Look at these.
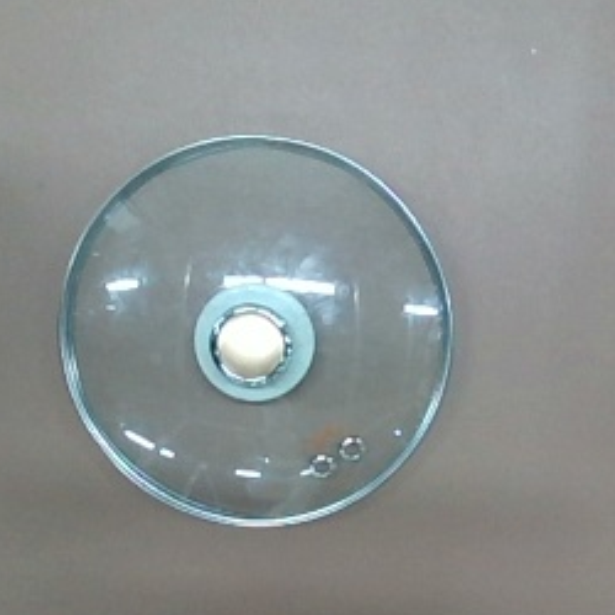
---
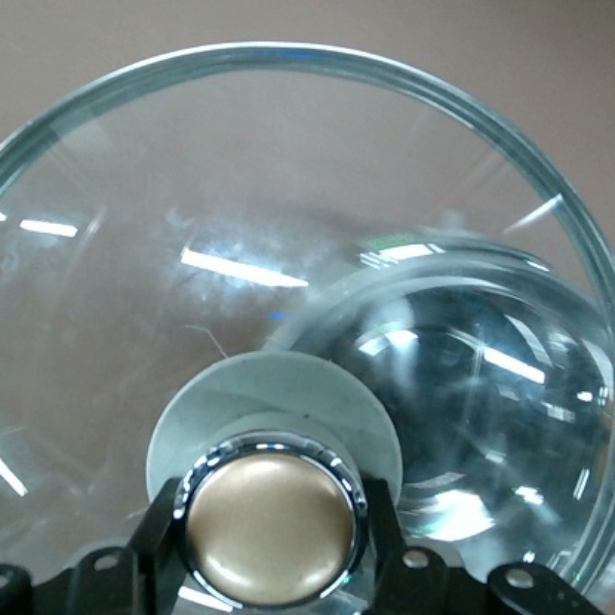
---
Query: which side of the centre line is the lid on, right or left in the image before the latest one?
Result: Left
